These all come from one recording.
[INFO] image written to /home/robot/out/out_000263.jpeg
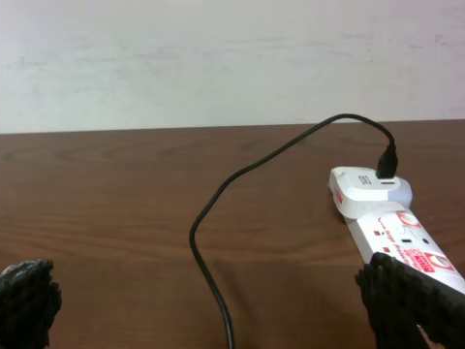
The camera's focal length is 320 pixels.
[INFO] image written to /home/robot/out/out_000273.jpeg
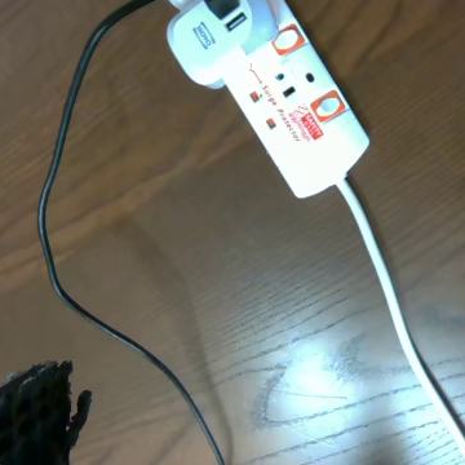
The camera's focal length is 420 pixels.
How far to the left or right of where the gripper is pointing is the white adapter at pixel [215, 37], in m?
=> Left by 0.031 m
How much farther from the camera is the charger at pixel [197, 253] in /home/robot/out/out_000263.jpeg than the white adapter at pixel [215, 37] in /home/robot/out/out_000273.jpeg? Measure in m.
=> 0.071 m
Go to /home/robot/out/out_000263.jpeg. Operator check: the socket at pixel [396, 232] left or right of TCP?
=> Right
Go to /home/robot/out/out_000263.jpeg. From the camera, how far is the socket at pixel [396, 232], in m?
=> 0.299 m
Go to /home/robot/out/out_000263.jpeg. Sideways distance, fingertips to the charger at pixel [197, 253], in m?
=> Left by 0.004 m
